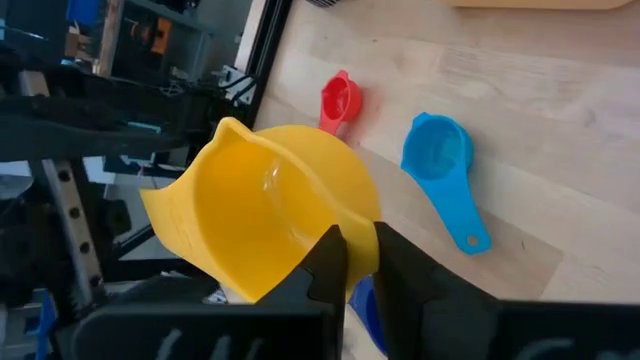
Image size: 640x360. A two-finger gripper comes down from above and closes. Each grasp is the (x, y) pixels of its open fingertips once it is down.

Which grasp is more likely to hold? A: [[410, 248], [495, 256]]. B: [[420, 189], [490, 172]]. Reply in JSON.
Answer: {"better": "B", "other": "slips"}

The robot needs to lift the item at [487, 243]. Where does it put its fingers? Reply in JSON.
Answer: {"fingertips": [[410, 183], [493, 177]]}

